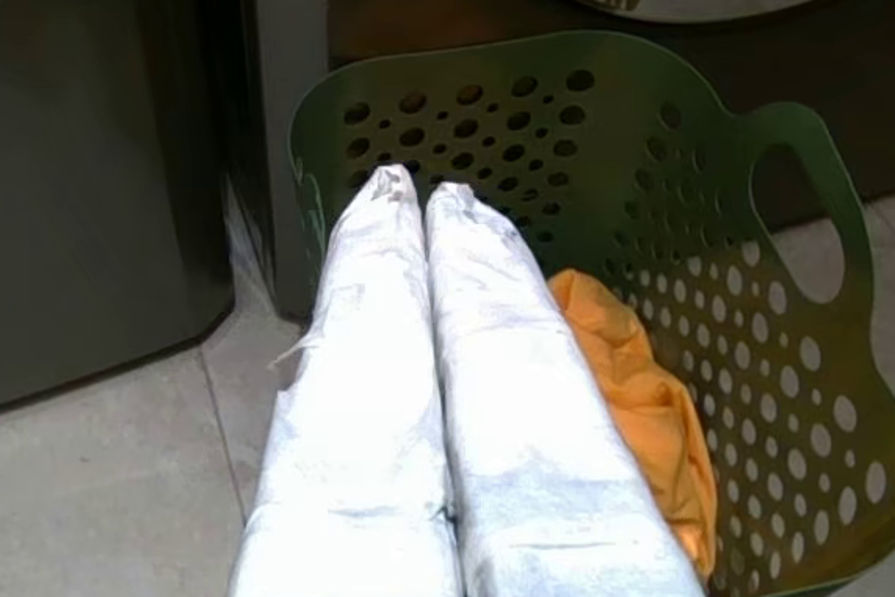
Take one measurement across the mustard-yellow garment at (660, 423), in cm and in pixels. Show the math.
Physical size ~ 19.8 cm
Edge pixels: (586, 275), (717, 537)
Apparent size = sqrt((717 - 586)**2 + (537 - 275)**2) = 293 px
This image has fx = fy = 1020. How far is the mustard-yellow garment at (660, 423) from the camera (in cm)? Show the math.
Depth = focal length * physical size / apparent size = 1020 * 19.8 / 293 = 68.9 cm
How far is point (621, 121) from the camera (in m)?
0.710
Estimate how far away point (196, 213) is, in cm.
76.3
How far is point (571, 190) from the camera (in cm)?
77.1
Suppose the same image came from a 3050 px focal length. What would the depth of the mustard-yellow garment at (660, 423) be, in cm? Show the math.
Depth = focal length * physical size / apparent size = 3050 * 19.8 / 293 = 206.1 cm
